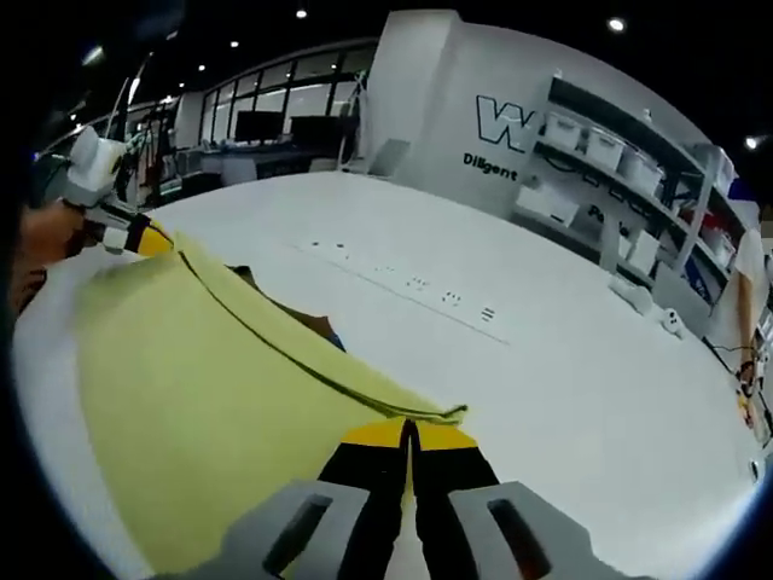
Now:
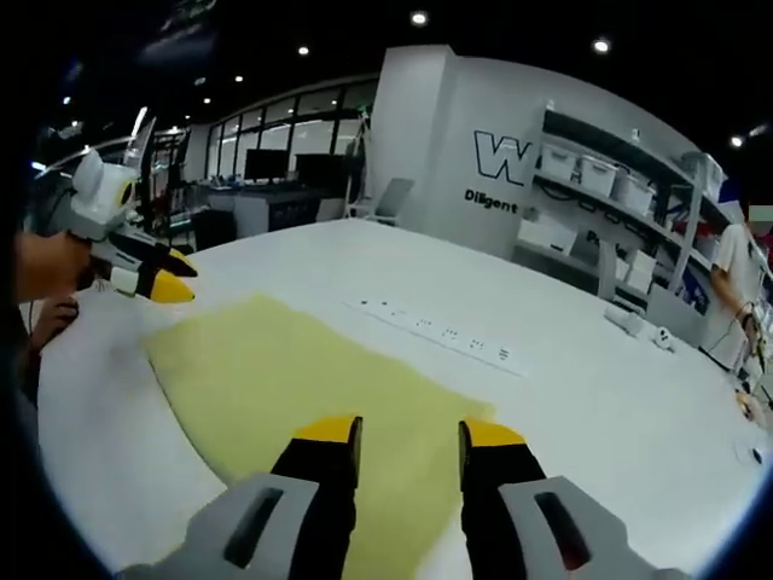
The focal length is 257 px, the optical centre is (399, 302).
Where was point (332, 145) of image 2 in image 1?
[328, 108]
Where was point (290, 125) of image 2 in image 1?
[286, 89]
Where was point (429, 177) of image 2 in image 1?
[426, 139]
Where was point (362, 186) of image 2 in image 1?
[356, 146]
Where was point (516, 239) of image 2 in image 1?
[514, 206]
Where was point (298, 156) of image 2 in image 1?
[293, 118]
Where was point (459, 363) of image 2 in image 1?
[423, 319]
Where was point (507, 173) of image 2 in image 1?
[509, 139]
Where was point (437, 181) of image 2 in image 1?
[435, 144]
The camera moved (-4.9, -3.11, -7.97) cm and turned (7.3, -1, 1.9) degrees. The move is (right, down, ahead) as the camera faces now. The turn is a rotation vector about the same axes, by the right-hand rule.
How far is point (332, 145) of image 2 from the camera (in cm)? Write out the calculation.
In image 1: (328, 108)
Lens distortion: too large to triangulate
Depth by eye ≈ 317.3 cm
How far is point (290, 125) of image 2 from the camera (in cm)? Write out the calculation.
In image 1: (286, 89)
Lens distortion: too large to triangulate
Depth by eye ≈ 332.1 cm
